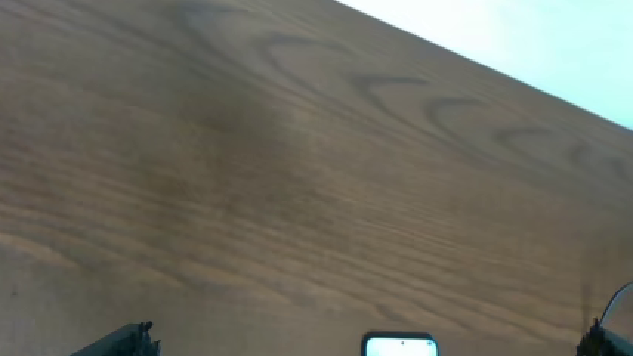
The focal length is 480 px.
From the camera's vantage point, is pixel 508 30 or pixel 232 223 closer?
pixel 232 223

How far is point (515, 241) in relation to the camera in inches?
20.89

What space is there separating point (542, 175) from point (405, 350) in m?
0.314

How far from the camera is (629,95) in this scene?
64.5cm

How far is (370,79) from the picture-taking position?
536mm

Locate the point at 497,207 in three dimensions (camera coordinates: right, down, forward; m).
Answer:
(0.211, 0.034, 0.539)

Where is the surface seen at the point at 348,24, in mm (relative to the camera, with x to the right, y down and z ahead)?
(38, -177, 554)

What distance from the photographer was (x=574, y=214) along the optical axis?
1.923ft

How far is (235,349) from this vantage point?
1.239 ft

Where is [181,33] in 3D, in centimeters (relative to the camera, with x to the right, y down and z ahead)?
(-12.4, -13.5, 46.5)

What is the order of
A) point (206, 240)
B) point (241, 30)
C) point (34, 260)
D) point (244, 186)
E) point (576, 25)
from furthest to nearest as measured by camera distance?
point (576, 25) → point (241, 30) → point (244, 186) → point (206, 240) → point (34, 260)

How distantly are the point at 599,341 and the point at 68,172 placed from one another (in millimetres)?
384

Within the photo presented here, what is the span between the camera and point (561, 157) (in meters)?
0.620

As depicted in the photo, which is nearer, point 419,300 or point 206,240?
point 206,240

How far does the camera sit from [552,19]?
1.782 feet

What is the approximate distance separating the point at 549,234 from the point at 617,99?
0.262m

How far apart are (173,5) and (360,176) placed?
241mm

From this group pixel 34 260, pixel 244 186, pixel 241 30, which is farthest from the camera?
pixel 241 30

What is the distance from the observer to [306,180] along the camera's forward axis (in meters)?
0.456

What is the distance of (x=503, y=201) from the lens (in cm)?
54.6

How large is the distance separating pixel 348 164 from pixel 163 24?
0.216 metres

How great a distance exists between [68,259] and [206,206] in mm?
105

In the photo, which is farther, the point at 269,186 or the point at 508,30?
the point at 508,30
